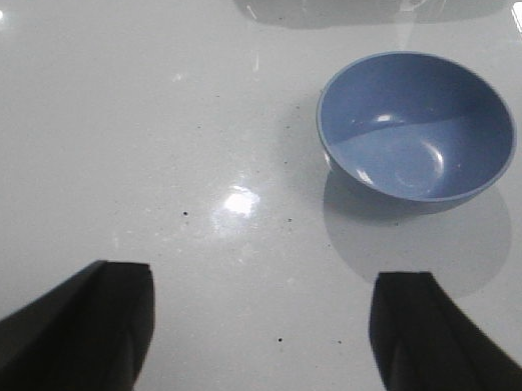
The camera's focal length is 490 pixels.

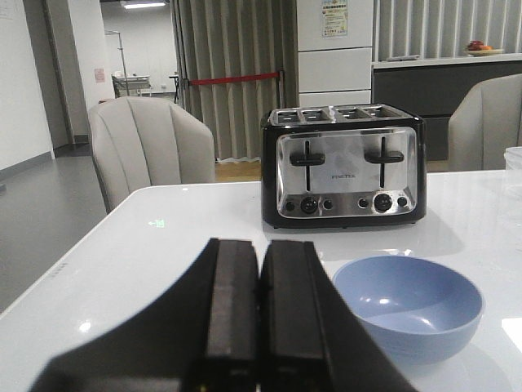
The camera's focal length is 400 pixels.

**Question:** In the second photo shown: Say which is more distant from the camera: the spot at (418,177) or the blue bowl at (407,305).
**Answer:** The spot at (418,177), by depth.

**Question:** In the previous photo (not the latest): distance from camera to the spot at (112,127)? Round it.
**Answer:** Roughly 16 in.

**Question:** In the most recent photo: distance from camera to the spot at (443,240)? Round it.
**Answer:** Approximately 23 in.

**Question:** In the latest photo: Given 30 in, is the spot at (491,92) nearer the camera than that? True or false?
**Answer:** False.

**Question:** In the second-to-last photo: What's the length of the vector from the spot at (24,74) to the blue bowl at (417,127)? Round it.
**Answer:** I'd say 13 in.

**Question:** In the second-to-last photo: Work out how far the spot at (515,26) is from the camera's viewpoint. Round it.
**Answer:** Around 18 in.

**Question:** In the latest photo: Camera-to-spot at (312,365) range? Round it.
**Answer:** Roughly 3 in from the viewpoint.

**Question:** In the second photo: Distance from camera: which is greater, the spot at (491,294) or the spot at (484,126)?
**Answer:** The spot at (484,126) is the farther one.

